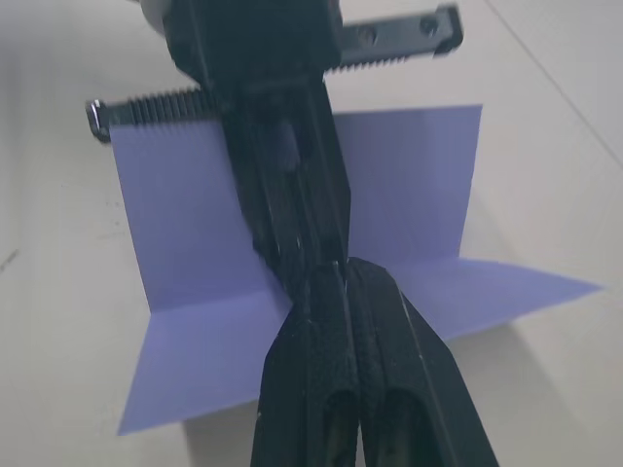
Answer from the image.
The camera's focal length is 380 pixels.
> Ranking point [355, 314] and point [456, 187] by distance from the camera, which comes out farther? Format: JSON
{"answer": "point [456, 187]"}
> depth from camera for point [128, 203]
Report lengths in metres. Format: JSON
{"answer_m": 0.116}
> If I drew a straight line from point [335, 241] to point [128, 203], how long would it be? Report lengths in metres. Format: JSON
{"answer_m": 0.064}
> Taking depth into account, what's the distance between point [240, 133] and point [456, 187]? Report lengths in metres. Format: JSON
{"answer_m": 0.084}
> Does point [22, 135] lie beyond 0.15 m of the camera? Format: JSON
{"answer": true}
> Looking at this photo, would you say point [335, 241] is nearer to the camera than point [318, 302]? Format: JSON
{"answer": false}
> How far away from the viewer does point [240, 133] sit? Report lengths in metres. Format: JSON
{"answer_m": 0.109}
